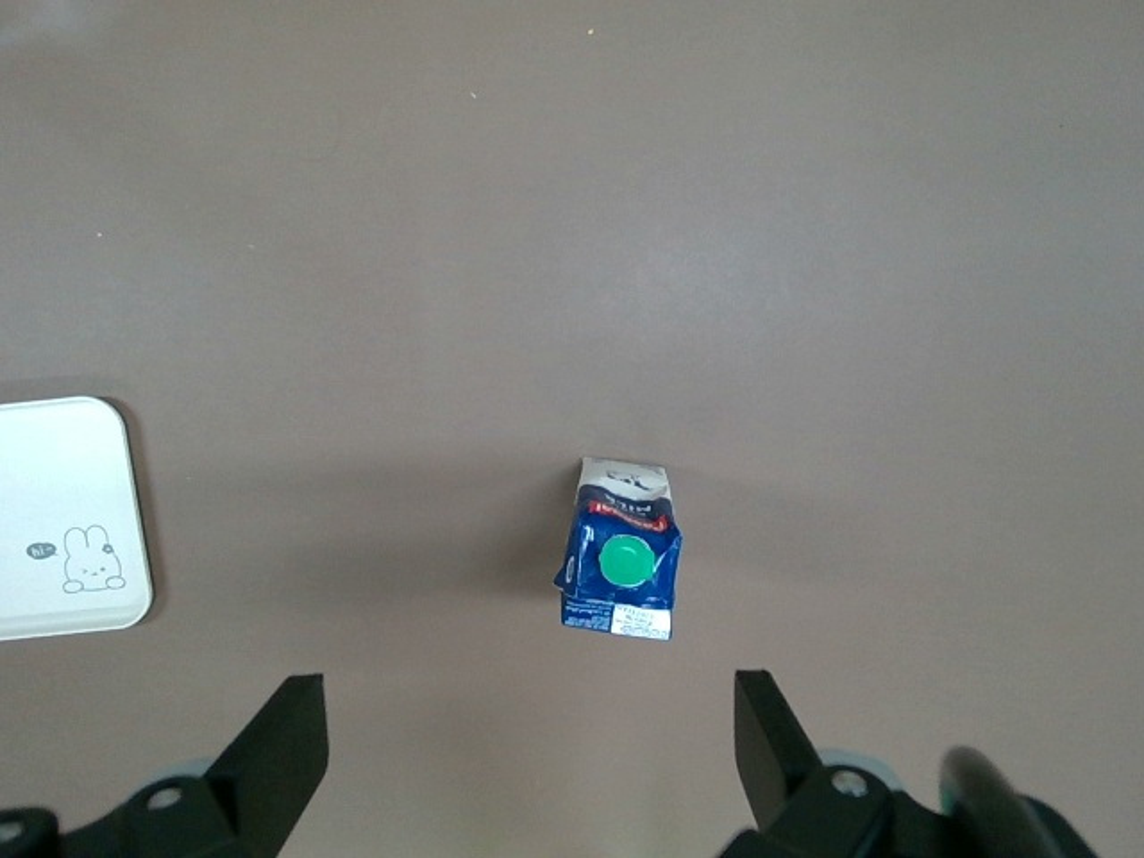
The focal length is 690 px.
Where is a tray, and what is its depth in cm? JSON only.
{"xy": [68, 519], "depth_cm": 63.9}
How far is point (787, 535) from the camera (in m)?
0.64
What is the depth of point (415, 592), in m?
0.65
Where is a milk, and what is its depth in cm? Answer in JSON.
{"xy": [619, 572], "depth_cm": 43.4}
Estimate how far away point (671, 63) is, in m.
0.59
